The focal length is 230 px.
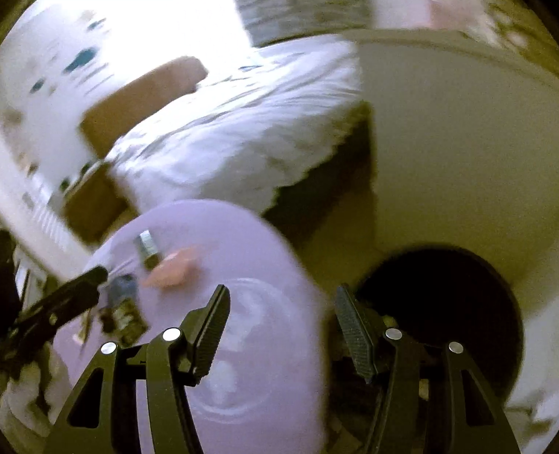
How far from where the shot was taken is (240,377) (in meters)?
0.177

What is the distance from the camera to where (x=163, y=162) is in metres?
0.780

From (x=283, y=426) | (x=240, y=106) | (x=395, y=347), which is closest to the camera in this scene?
(x=395, y=347)

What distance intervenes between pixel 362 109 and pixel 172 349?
1.120 m

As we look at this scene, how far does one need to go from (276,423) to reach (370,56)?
1.924ft

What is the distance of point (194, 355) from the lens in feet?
0.216

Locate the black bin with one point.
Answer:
[461,303]

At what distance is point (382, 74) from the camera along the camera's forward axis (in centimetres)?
35.5

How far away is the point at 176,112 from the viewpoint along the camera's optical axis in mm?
1716

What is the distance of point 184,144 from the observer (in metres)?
0.925

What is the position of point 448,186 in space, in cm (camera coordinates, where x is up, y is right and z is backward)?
(10.5, 42.4, -44.3)

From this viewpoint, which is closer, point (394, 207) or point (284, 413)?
point (284, 413)

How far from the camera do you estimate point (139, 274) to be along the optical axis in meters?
0.318

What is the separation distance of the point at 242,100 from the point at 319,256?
3.519 feet

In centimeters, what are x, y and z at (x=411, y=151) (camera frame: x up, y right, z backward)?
(18.4, 31.6, -45.7)

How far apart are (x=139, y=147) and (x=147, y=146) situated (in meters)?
0.147

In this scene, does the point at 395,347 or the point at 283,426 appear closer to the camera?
the point at 395,347

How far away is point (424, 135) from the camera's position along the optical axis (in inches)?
15.77
